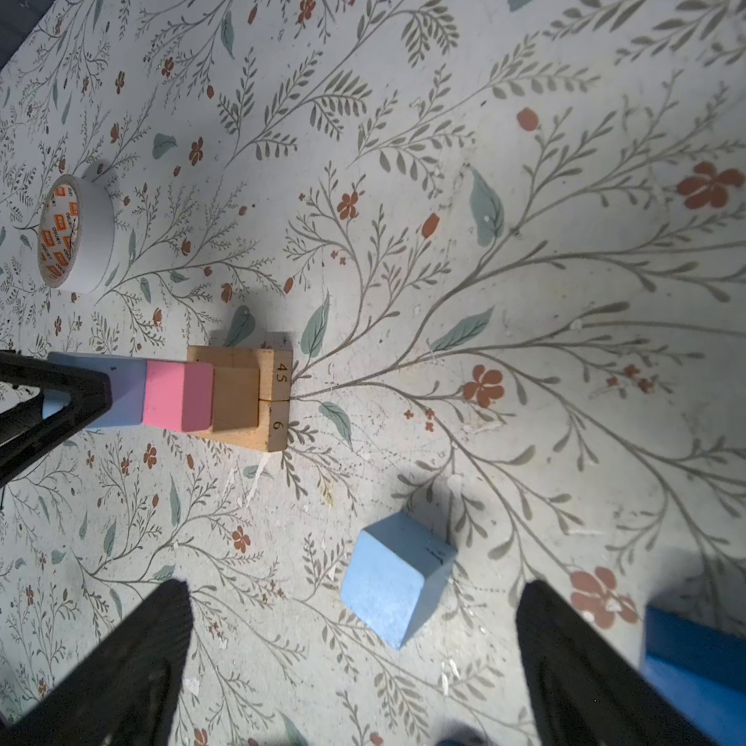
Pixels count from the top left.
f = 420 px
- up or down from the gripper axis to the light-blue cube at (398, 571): down
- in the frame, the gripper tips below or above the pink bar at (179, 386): below
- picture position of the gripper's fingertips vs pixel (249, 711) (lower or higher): higher
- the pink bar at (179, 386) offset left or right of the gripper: 7 cm to the left
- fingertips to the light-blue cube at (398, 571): 6 cm
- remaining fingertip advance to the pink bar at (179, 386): 10 cm
